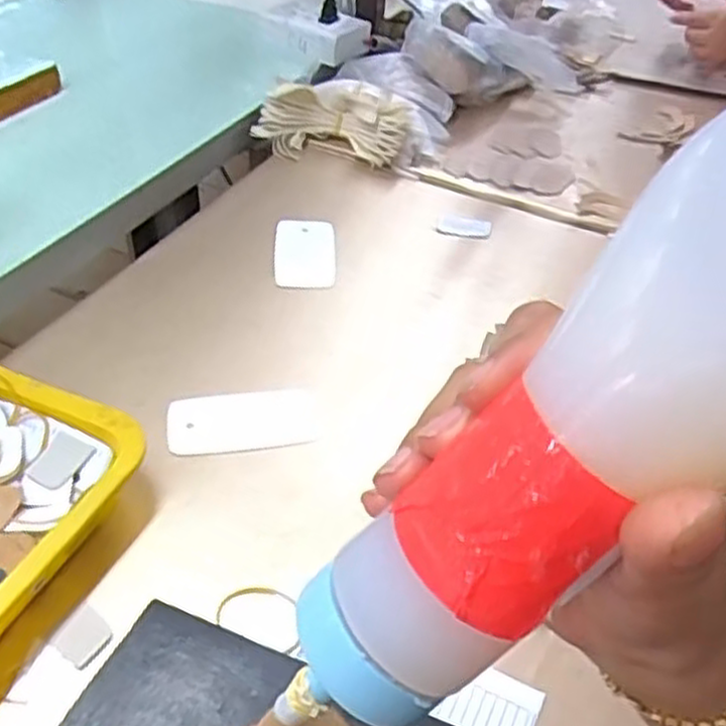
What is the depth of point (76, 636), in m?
0.411
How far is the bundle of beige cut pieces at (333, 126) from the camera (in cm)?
83.3
